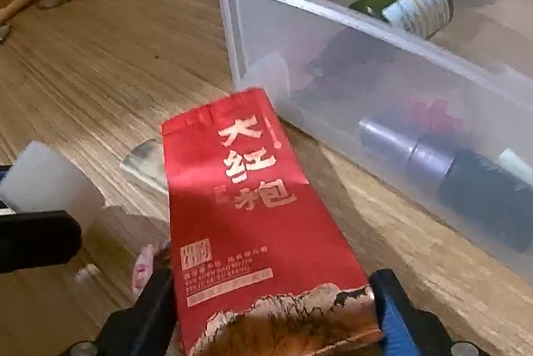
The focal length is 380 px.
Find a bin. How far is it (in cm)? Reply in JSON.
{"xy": [493, 120], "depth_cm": 9.9}
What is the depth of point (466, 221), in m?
0.139
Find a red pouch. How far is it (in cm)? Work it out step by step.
Pixel: (260, 230)
Edge pixels: (171, 260), (328, 210)
Size in the image = sqrt((328 - 171)^2 + (260 - 210)^2) = 165 px
Physical size: about 5.3 cm
Distance from the camera = focal length * physical size / size in the image = 380 * 5.3 / 165 = 12.2 cm
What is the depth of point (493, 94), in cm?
9.3
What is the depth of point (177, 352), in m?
0.125
